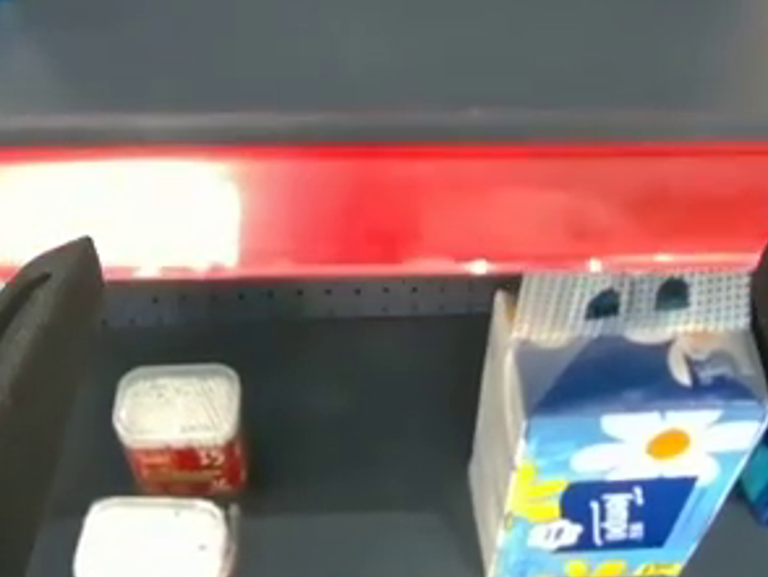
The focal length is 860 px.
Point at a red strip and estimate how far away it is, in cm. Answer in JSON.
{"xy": [573, 207], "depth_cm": 26.0}
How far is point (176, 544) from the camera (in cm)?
53.1
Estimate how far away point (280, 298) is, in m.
0.741
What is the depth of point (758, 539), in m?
0.619
